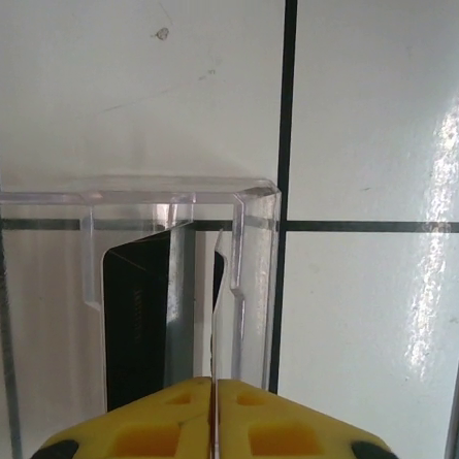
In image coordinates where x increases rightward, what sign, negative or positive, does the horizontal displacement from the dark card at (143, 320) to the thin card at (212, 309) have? positive
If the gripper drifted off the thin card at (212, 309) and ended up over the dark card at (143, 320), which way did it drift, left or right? left
